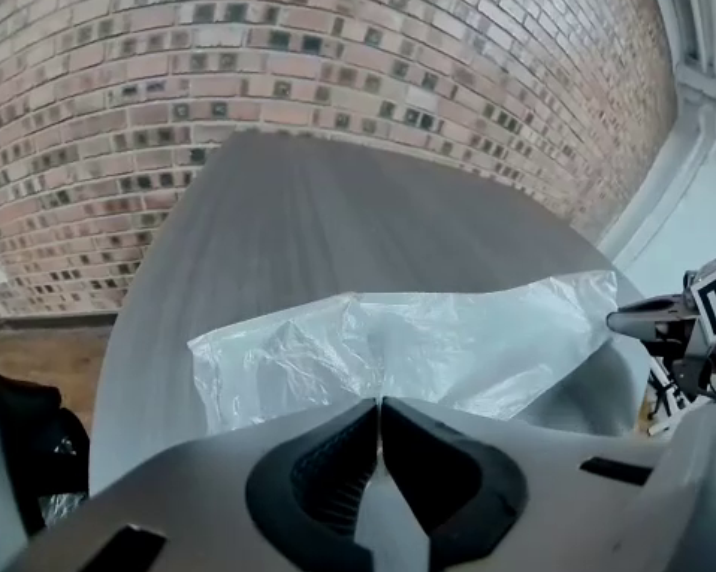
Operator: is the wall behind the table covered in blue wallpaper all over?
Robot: no, it's brick
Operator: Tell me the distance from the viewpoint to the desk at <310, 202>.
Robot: About 0.266 metres.
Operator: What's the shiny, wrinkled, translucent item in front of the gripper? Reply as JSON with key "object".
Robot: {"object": "plastic bag"}
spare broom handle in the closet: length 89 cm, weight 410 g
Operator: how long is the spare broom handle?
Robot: The spare broom handle is 89 cm long.
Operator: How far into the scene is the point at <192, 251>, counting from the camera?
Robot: About 0.168 metres.
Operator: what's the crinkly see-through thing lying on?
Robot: the grey table
